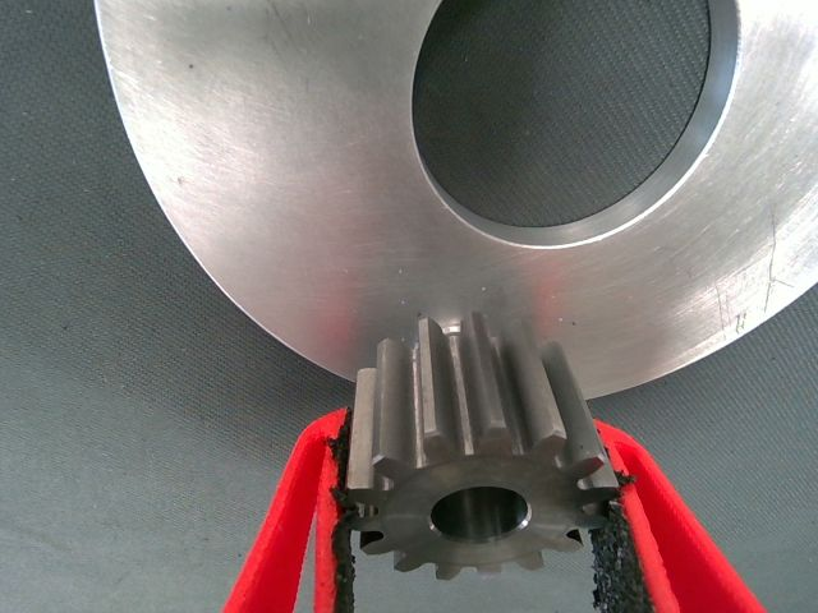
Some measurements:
Input: Looking at the picture, what's the actual width of the toothed steel gear? Roughly is fine. Tell me briefly.
Output: Around 4 centimetres, I'd say.
Input: What's the camera's distance to the toothed steel gear? Roughly is fine. Answer in a sentence.
Output: The camera is 7 centimetres from the toothed steel gear.
Input: Find the real distance, not the image one, between the toothed steel gear at (481, 469) and the disc at (265, 109). Roughly is fine. Answer in a sentence.
Output: The distance is about 6 centimetres.
